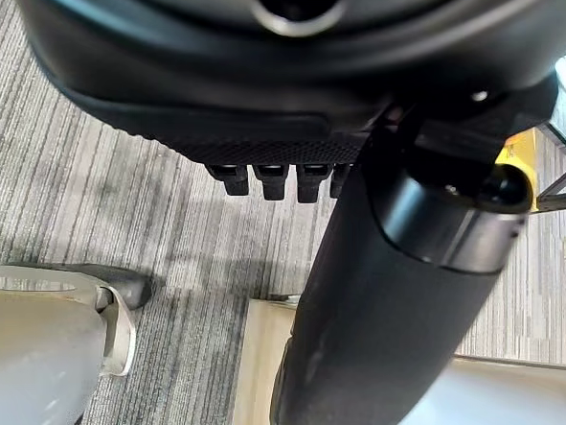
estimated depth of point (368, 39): 4cm.
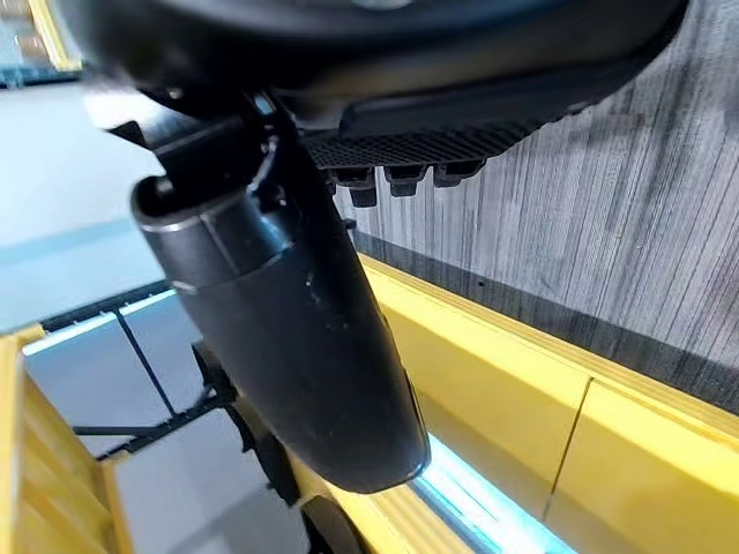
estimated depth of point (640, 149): 54cm.
